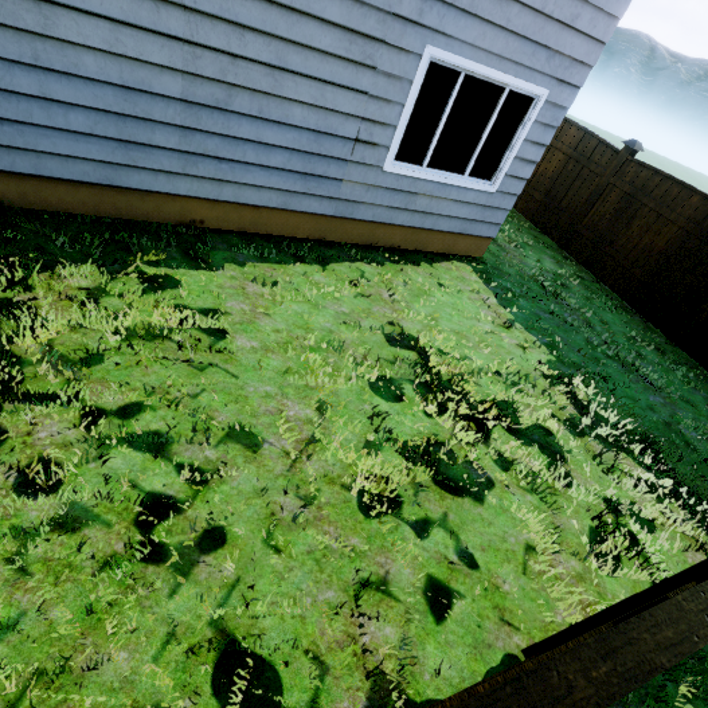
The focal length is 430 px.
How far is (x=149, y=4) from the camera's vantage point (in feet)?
12.6

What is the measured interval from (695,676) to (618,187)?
26.7 feet

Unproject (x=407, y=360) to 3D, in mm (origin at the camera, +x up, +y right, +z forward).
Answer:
(-77, 562, 4548)

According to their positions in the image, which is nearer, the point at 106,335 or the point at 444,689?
the point at 444,689

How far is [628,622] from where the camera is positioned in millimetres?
916

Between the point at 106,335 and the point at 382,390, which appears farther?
the point at 382,390

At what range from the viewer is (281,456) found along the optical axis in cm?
340

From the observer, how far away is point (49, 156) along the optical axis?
171 inches

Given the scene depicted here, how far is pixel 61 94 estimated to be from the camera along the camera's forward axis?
4044 mm

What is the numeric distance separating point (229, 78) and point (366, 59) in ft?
4.90

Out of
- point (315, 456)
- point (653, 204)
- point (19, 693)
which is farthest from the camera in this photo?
point (653, 204)

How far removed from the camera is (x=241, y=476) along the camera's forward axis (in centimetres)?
316

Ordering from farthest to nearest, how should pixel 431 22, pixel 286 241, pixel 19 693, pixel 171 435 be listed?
1. pixel 286 241
2. pixel 431 22
3. pixel 171 435
4. pixel 19 693

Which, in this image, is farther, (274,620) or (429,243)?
(429,243)

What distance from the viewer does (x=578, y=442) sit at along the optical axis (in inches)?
184

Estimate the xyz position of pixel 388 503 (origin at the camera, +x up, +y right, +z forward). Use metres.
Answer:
(-1.19, 0.27, 3.39)

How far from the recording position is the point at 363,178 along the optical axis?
5.73 m

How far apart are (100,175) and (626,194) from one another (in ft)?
28.8

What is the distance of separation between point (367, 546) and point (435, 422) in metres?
1.56

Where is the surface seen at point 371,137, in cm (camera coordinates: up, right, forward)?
(266, 21, 539)

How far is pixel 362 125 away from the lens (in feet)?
17.2

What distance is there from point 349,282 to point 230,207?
69.1 inches

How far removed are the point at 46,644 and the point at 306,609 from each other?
1.38 metres
